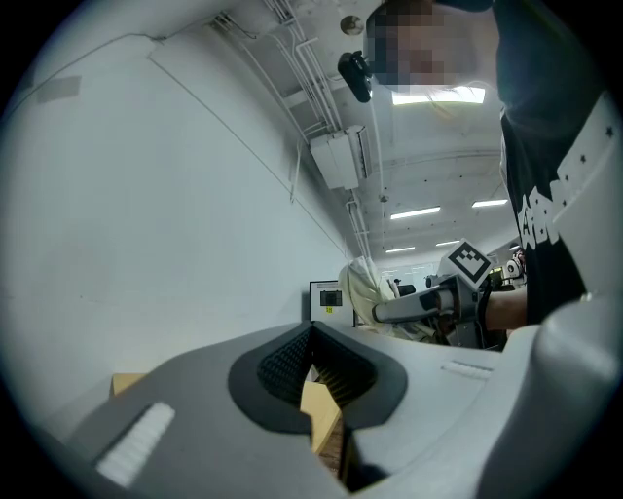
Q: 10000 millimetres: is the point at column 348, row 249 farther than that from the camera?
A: no
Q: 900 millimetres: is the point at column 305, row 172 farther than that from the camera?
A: yes
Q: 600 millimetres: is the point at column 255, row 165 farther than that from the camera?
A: yes
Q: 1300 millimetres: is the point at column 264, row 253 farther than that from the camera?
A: no
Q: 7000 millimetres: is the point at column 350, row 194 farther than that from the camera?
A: no
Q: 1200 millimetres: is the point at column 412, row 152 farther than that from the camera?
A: yes
